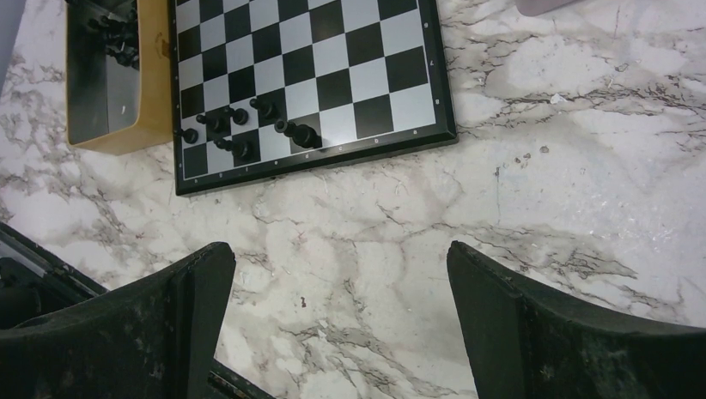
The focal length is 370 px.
> How far off is the board near [329, 159] from whoever took this picture? (Unit: inches)
12 inches
> 26 inches — is the tan box near [149, 123] closer than that to the camera? Return a boolean.
true
> Give me the depth of the spot at pixel [112, 57]. (Unit: inches)
18 inches
> So which is further, the spot at pixel [392, 383] or the spot at pixel [184, 248]?
the spot at pixel [184, 248]
> nearer the camera? the spot at pixel [478, 217] or the spot at pixel [246, 35]
the spot at pixel [478, 217]
> Guess how far the spot at pixel [611, 305] is from the lens. (Unit: inches)
10 inches
> Please tell me the depth of the spot at pixel [544, 187] as seen from the camera. (Unit: inches)
10 inches
